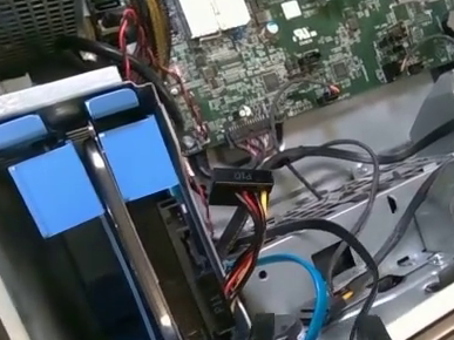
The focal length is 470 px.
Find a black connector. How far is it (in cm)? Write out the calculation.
Location: (230, 182)
Edges: (211, 187), (272, 187)
Apparent size = 272 - 211 = 61 px
True size ≈ 2.3 cm
Distance from the camera = focal length * true size / apparent size = 470 * 2.3 / 61 = 17.7 cm
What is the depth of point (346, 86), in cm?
36.0
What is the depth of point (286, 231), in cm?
24.5
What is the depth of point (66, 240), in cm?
29.4
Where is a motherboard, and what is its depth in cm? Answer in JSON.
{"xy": [272, 9], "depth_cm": 33.7}
